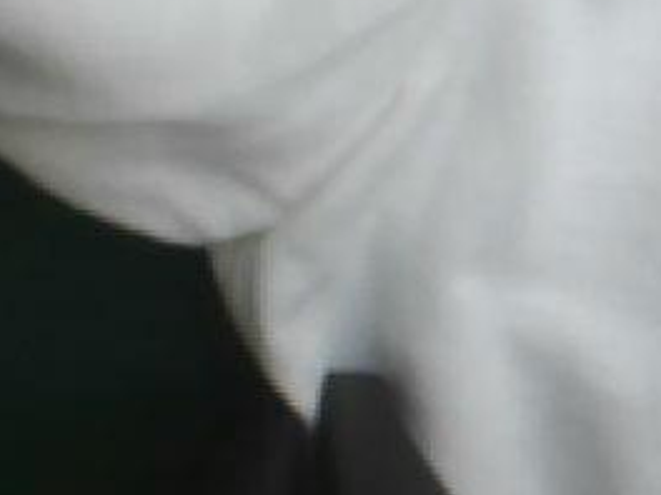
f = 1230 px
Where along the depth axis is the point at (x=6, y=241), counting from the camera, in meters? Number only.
0.117

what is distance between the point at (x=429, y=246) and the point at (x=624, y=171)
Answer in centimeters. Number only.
2.0

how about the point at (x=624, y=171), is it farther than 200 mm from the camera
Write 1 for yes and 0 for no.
0

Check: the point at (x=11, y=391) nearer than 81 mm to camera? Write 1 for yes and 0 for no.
0

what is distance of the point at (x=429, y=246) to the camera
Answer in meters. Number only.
0.116

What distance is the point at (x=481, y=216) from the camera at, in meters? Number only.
0.116

